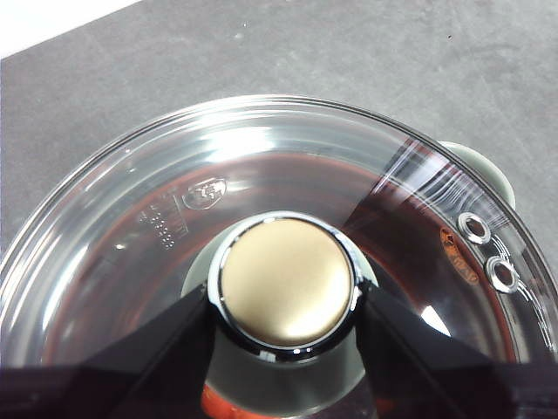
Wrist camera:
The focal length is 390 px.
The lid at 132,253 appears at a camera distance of 17.8 cm.
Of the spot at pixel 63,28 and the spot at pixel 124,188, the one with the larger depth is the spot at pixel 63,28.
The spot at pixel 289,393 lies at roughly 11.2 cm from the camera.
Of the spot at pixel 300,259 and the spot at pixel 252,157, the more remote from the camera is the spot at pixel 252,157.
